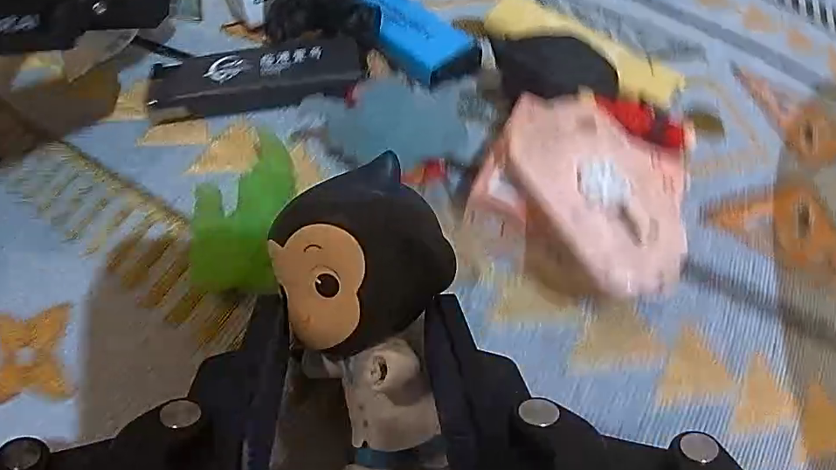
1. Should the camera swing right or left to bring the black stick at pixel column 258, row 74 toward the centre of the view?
left
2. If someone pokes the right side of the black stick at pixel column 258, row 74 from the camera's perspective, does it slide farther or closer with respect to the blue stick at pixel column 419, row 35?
farther
